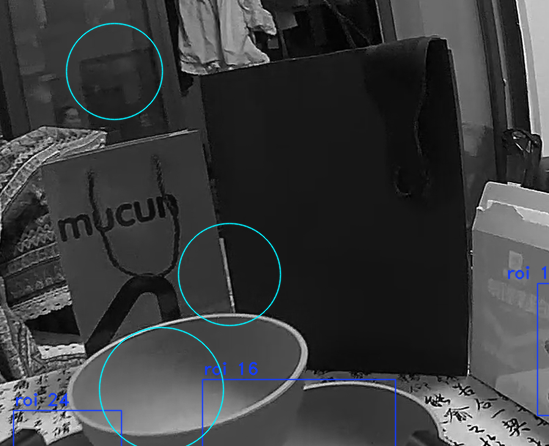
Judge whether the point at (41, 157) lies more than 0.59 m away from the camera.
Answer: yes
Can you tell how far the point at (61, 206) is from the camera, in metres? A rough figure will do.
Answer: ~0.54 m
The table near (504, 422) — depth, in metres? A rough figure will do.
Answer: ~0.45 m
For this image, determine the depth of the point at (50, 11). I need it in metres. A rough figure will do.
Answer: ~1.90 m
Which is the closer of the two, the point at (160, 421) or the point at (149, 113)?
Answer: the point at (160, 421)
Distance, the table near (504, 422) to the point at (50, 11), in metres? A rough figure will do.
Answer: ~2.08 m
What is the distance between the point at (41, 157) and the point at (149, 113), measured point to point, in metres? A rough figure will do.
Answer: ~1.04 m
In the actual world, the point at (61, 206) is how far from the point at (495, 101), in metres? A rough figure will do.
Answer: ~2.51 m
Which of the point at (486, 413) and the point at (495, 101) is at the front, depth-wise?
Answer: the point at (486, 413)
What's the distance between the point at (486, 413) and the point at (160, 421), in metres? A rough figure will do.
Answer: ~0.31 m
